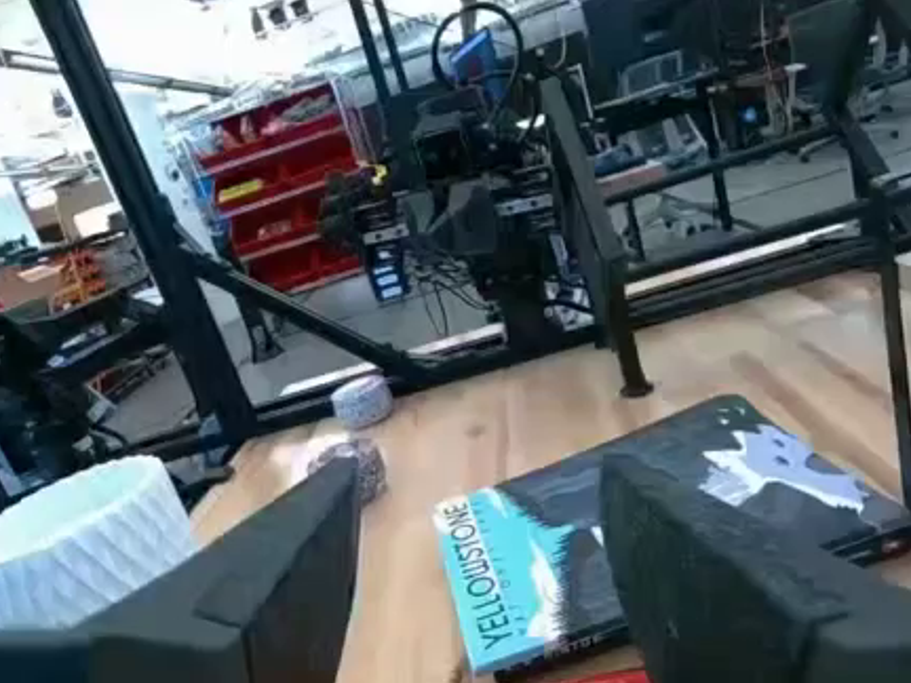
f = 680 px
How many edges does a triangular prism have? A triangular prism has nine edges.
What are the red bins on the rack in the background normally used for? They are normally used for storing and sorting small parts or supplies.
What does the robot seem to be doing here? Reaching toward objects on a table
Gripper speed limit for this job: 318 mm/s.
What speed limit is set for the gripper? 318 mm/s
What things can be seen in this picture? There is a Yellowstone item with a wolf-like animal on its cover, a white textured container, two small speckled objects, dark gripper fingers, a wooden table, a black metal frame, red storage bins and other robot equipment.
How far the fingers are from the book at (570,534)? 292 millimetres
